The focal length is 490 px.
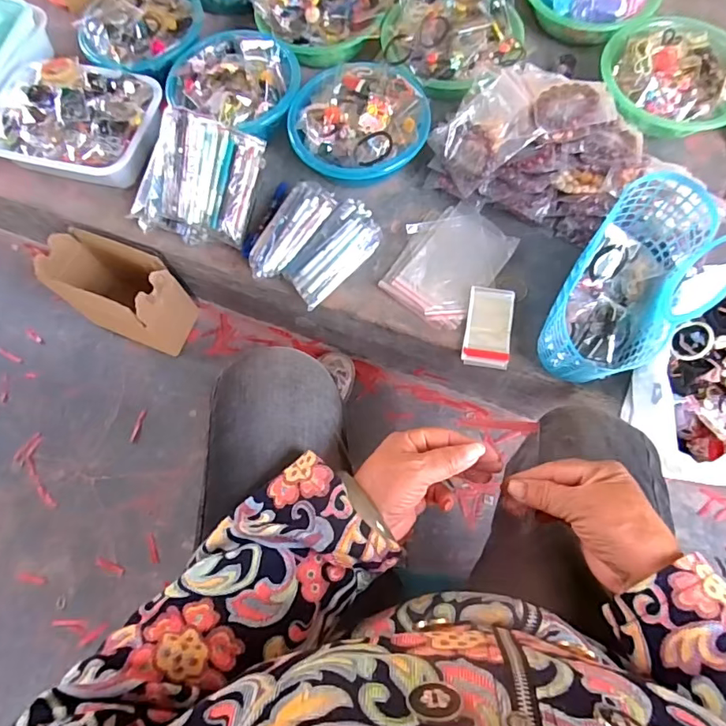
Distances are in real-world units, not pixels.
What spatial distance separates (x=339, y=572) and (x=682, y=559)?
0.730 feet

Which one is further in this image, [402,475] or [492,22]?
[492,22]

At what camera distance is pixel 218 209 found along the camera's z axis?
0.755m

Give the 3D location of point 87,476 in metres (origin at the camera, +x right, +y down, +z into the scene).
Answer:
(-0.497, 0.204, 0.886)

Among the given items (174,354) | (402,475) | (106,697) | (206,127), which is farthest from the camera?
(174,354)

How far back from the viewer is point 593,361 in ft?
2.098

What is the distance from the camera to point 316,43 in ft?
2.846

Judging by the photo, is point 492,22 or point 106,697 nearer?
point 106,697

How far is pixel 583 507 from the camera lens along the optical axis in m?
0.343

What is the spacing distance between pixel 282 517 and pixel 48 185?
825 millimetres

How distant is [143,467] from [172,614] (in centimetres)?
63.2

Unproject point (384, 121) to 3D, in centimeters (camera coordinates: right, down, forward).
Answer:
(3.4, -37.7, 76.6)

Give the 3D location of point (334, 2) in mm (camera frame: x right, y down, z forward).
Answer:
(-50, -628, 857)

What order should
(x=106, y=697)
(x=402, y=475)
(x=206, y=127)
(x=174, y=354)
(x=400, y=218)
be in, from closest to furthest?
1. (x=106, y=697)
2. (x=402, y=475)
3. (x=206, y=127)
4. (x=400, y=218)
5. (x=174, y=354)

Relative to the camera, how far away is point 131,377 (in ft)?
3.079

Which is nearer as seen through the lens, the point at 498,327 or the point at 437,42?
the point at 498,327

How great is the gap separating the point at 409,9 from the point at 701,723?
3.279 ft

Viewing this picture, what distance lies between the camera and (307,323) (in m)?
0.872

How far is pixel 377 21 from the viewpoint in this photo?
87.1cm

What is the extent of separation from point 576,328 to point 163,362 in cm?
72.5

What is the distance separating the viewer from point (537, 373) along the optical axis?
71.5 centimetres

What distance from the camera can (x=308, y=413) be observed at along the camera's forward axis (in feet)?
1.348

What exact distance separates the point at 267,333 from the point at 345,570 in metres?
0.662
